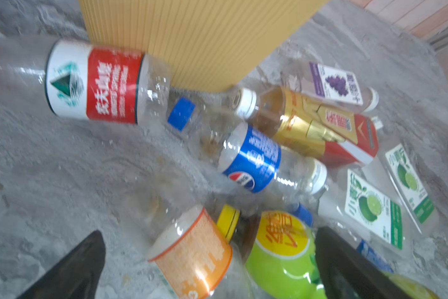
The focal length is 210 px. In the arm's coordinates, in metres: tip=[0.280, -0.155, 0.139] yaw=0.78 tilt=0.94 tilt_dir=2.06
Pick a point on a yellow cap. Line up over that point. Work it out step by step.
Yellow cap: at (227, 220)
Spot straight below the gripper: (172, 234)
Gap right in the image ≈ 0.059 m
Gap up in the image ≈ 0.008 m
Image right, in the arm's axes = (cos(yaw), sin(yaw)) = (cos(0.78), sin(0.78)) = (0.711, 0.703)
Image up, in the arm's axes = (-sin(yaw), cos(yaw)) = (-0.703, 0.711)
Move = gap right × image right + gap up × image up = 0.059 × (0.711, 0.703) + 0.008 × (-0.703, 0.711) = (0.036, 0.047) m
Target = tip + move = (0.280, -0.155) + (0.036, 0.047) = (0.316, -0.108) m
Length of the move = √(0.036² + 0.047²) = 0.059 m
Already lined up (within 0.02 m)? 0.059 ≥ 0.02, so no
